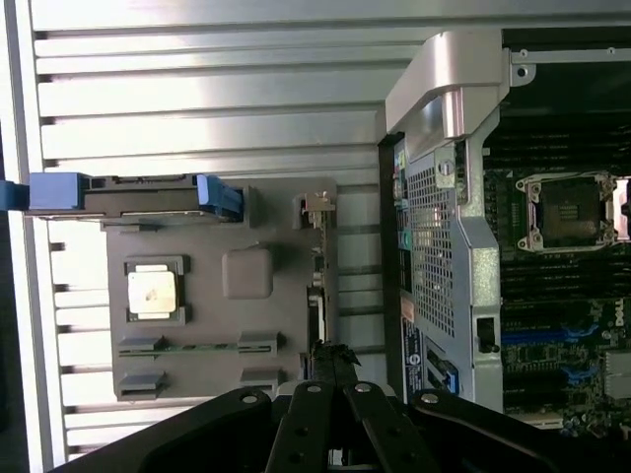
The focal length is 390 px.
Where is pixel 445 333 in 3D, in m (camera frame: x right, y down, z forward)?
(0.087, 0.061, 0.257)

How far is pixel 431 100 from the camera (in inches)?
9.13

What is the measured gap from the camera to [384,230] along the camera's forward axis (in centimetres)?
36.5

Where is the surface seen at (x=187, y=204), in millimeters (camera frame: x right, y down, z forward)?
(-72, -21, 219)

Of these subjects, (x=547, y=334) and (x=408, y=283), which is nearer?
(x=408, y=283)

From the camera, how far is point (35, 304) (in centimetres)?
37.2

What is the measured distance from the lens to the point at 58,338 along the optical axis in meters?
0.375

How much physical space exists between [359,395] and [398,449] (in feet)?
0.093

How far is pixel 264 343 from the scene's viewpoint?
0.352m

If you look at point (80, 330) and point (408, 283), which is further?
point (80, 330)

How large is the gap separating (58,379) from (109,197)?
0.263m

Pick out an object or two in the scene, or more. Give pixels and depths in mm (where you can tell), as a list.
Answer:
- gpu (315, 297): 302 mm
- holder (247, 232)

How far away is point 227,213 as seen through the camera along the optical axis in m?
0.283

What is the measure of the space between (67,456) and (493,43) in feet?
1.639

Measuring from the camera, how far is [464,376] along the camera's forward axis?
22.6 centimetres

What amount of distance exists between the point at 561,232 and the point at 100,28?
48.3 cm

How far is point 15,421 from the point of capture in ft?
1.252
